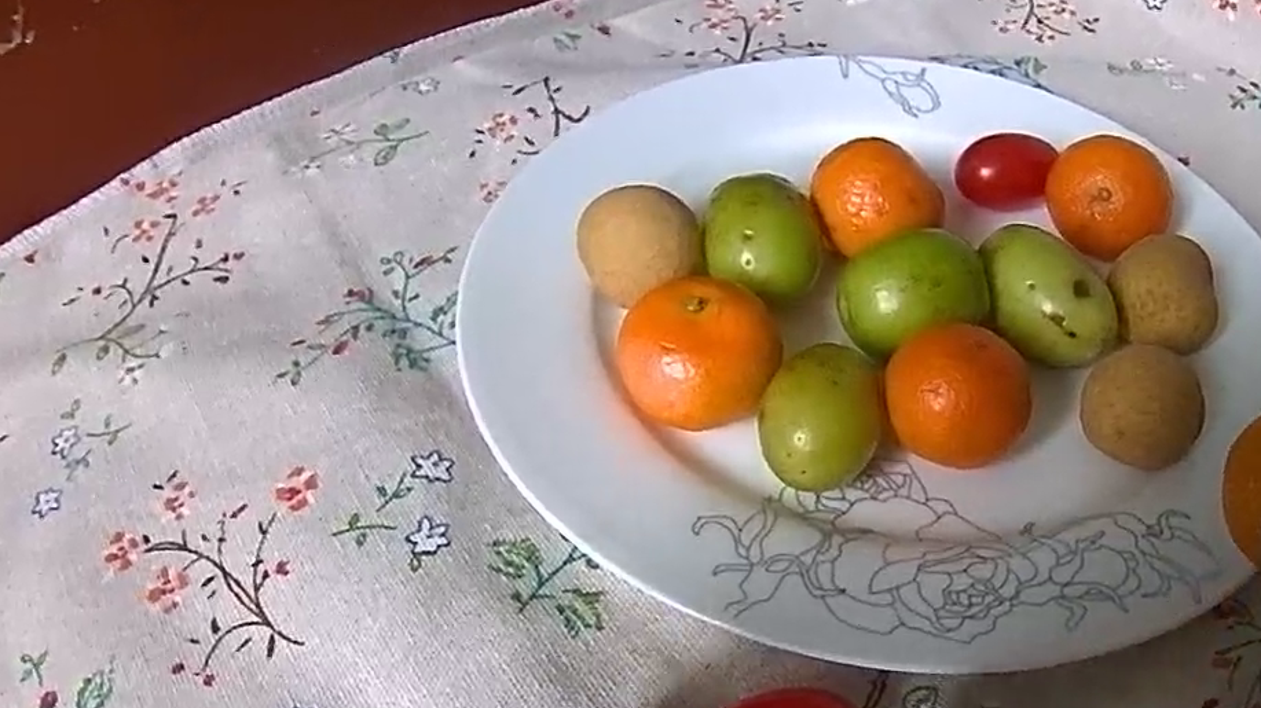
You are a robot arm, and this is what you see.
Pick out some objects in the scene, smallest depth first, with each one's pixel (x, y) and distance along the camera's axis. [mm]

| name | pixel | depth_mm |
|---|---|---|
| green round fruit | [821, 415] | 192 |
| brown longan fruit | [1143, 407] | 197 |
| green round fruit | [908, 283] | 210 |
| green round fruit | [1048, 301] | 214 |
| brown longan fruit | [633, 239] | 218 |
| brown longan fruit | [1162, 286] | 219 |
| green round fruit | [761, 235] | 220 |
| red cherry tomato | [1007, 171] | 253 |

